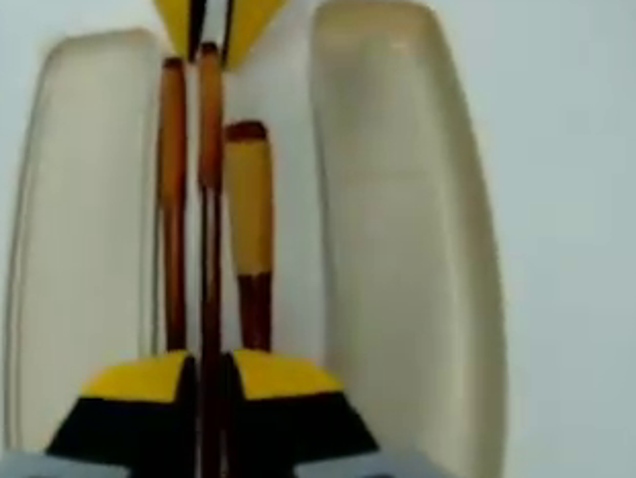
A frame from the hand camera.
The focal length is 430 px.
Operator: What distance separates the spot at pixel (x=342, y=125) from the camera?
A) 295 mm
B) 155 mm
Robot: B)
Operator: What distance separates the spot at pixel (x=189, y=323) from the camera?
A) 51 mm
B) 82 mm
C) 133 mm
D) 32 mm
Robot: C)
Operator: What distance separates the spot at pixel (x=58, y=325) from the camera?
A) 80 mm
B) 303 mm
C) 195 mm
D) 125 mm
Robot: D)
